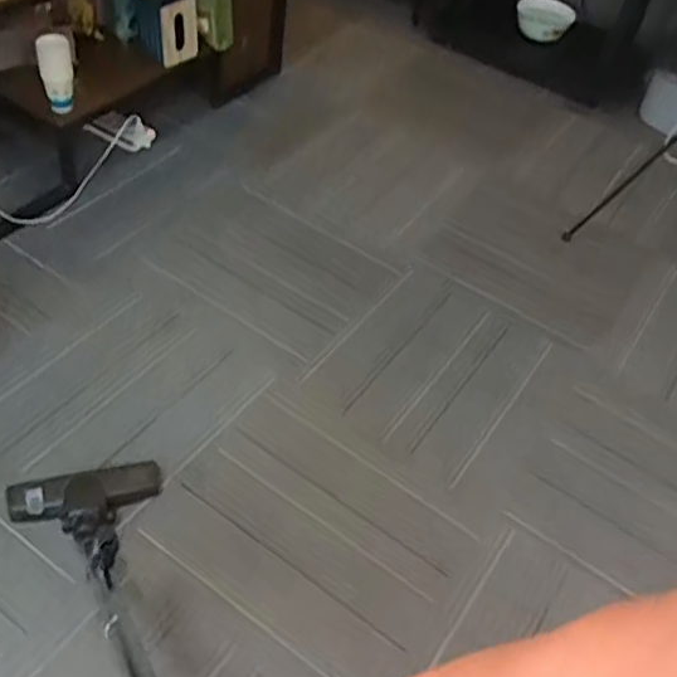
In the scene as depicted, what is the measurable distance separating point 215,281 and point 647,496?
1.007m

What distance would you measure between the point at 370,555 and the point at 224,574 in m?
0.257

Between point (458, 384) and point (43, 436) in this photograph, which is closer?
point (43, 436)

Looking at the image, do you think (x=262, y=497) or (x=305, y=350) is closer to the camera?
(x=262, y=497)

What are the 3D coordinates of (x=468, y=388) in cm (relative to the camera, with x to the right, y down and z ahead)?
(28.0, 10.7, 167.8)

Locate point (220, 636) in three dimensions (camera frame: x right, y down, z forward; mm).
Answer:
(-188, 476, 1245)

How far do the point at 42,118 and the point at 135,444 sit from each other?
83.1 cm

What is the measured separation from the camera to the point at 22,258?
68.60 inches

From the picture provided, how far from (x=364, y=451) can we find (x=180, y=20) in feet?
3.643

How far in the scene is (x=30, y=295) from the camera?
1.742m

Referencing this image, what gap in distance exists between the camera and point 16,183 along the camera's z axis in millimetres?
1862

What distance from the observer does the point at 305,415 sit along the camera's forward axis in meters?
1.538

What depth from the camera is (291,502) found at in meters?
1.434

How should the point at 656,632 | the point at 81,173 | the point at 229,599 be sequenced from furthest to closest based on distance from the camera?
1. the point at 81,173
2. the point at 229,599
3. the point at 656,632

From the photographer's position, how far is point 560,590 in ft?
4.824

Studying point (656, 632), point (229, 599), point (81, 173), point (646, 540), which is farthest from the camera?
point (81, 173)

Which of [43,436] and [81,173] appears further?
[81,173]

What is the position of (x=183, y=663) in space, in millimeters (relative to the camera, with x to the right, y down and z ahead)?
(-253, 529, 1266)

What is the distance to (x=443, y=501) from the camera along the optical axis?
4.842 feet

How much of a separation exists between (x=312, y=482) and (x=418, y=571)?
0.255 m

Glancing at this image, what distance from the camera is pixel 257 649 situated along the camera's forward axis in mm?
1222

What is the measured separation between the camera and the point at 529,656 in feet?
1.086

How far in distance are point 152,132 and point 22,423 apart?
917 mm
